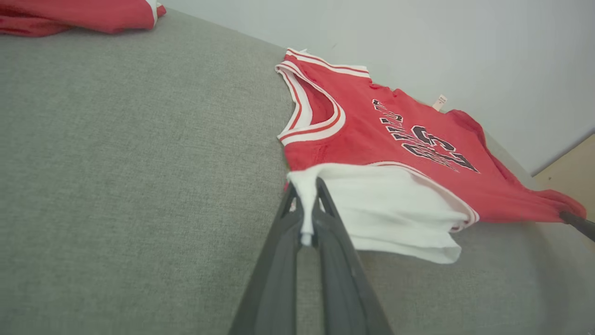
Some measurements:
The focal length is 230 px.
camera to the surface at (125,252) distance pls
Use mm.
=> 132
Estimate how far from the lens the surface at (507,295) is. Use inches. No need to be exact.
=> 8
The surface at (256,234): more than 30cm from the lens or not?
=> No.
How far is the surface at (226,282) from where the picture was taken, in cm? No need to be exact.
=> 14
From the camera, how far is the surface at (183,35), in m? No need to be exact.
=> 0.30
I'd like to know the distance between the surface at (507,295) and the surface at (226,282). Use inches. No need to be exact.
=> 11
